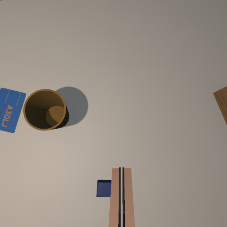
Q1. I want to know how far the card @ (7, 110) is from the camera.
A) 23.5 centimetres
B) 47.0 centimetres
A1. B) 47.0 centimetres

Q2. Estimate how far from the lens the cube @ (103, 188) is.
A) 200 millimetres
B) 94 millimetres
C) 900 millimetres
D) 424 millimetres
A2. D) 424 millimetres

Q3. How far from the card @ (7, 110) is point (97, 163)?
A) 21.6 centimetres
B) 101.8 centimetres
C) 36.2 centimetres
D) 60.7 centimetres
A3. A) 21.6 centimetres

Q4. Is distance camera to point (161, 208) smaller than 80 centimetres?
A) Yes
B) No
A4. A) Yes

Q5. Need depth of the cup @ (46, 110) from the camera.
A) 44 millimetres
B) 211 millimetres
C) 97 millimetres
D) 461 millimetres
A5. D) 461 millimetres

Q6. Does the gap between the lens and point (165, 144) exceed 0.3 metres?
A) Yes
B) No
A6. A) Yes

